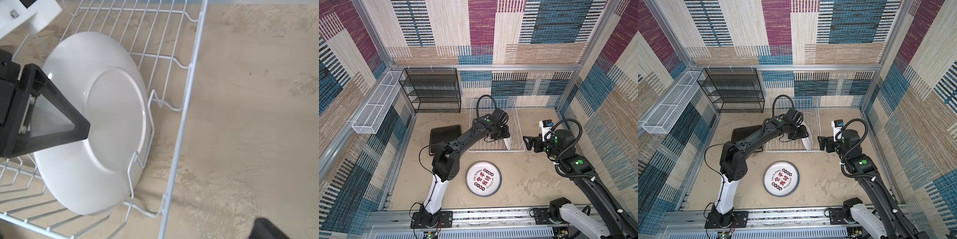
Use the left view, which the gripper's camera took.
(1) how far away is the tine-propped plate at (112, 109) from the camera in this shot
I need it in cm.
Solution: around 28.5 cm
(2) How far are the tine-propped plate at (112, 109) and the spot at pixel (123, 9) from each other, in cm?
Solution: around 33.4 cm
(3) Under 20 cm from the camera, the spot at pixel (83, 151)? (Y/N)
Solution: N
